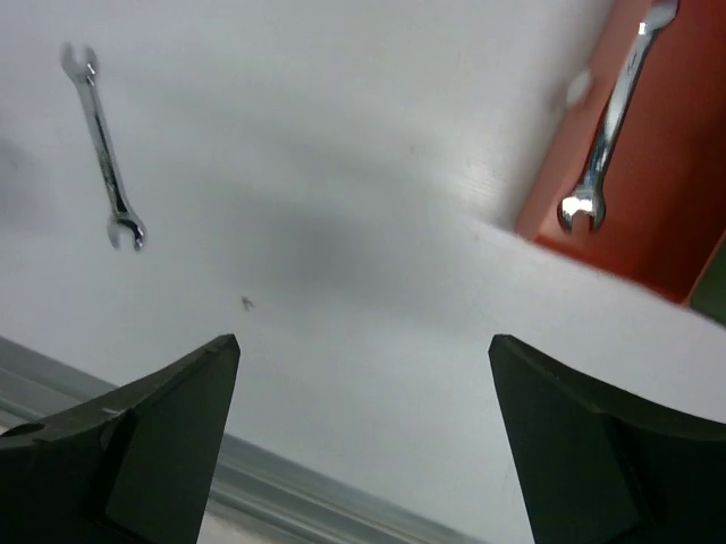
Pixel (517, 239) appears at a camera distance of 31.3 centimetres.
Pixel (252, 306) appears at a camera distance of 34.7 centimetres.
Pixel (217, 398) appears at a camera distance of 12.9 centimetres.
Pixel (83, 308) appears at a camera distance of 36.5 centimetres.
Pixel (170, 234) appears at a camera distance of 34.2 centimetres.
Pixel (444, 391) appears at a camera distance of 34.3 centimetres.
